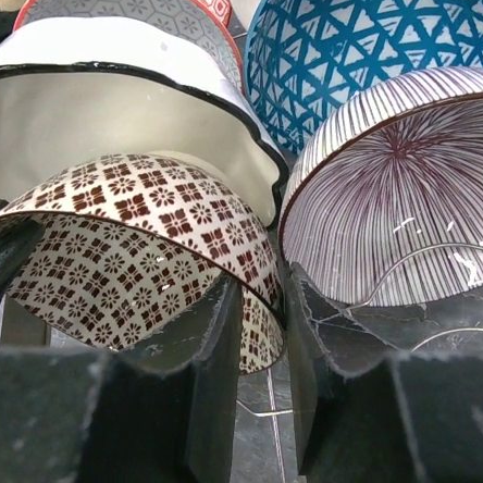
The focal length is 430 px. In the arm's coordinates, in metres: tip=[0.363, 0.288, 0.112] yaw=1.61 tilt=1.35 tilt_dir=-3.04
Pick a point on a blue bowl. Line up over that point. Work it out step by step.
Blue bowl: at (338, 26)
Spot straight below the gripper: (262, 271)
Error right in the image ≈ 0.035 m
Error up in the image ≈ 0.138 m
Image right, in the arm's axes = (cos(yaw), sin(yaw)) = (cos(1.61), sin(1.61)) = (-0.039, 0.999)
Image up, in the arm's axes = (-sin(yaw), cos(yaw)) = (-0.999, -0.039)
Move = error right × image right + error up × image up = 0.035 × (-0.039, 0.999) + 0.138 × (-0.999, -0.039) = (-0.139, 0.030) m
Goal = tip + move = (0.363, 0.288) + (-0.139, 0.030) = (0.224, 0.318) m
Length of the move = √((-0.139)² + 0.030²) = 0.142 m
Lined up to begin with (within 0.02 m)? 0.142 ≥ 0.02, so no
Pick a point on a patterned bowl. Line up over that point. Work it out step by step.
Patterned bowl: at (443, 156)
Spot straight below the gripper: (262, 271)
Error right in the image ≈ 0.074 m
Error up in the image ≈ 0.059 m
Image right, in the arm's axes = (cos(yaw), sin(yaw)) = (cos(1.61), sin(1.61)) = (-0.039, 0.999)
Image up, in the arm's axes = (-sin(yaw), cos(yaw)) = (-0.999, -0.039)
Move = error right × image right + error up × image up = 0.074 × (-0.039, 0.999) + 0.059 × (-0.999, -0.039) = (-0.062, 0.072) m
Goal = tip + move = (0.363, 0.288) + (-0.062, 0.072) = (0.301, 0.360) m
Length of the move = √((-0.062)² + 0.072²) = 0.095 m
Lined up to begin with (within 0.02 m)? 0.095 ≥ 0.02, so no
